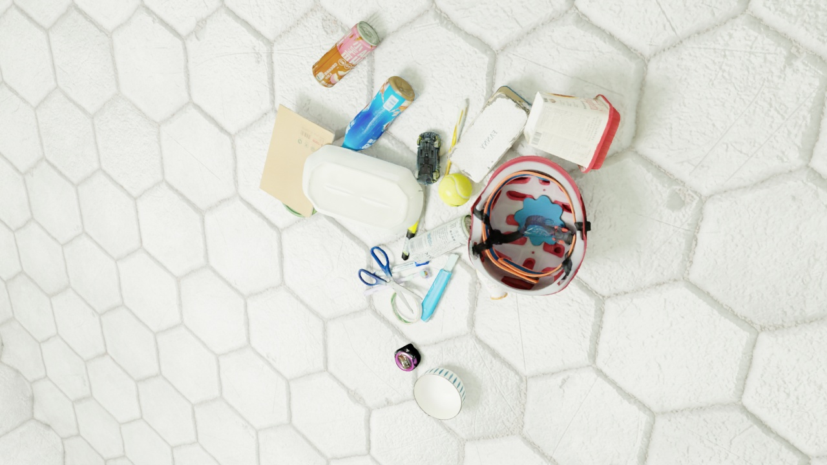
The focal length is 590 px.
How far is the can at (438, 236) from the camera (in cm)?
120.1
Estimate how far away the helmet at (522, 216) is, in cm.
106.0
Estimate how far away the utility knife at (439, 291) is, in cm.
126.6
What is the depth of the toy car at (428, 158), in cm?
117.2
